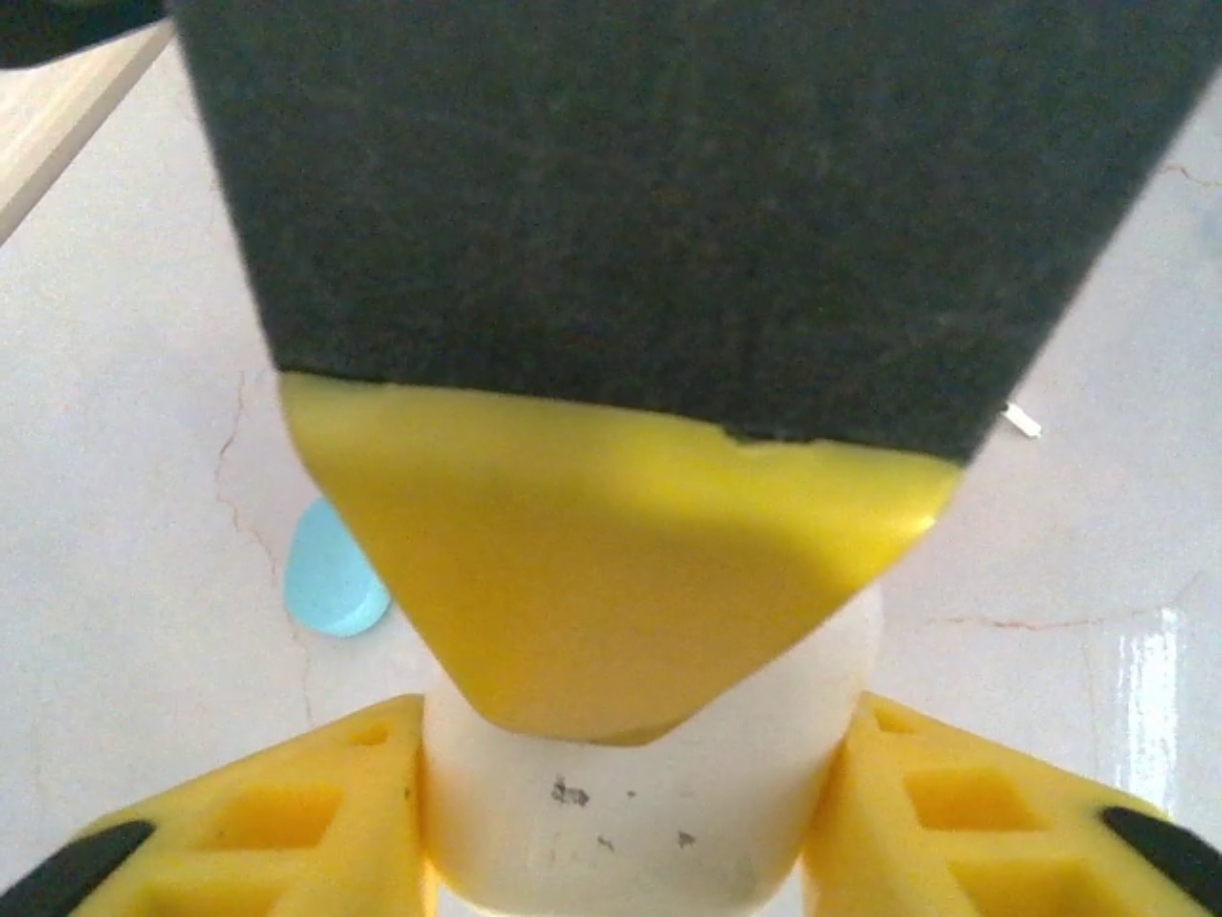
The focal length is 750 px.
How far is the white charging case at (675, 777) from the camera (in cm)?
7.5
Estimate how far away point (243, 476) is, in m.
0.356
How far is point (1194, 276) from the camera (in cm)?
32.4
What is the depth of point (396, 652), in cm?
30.6
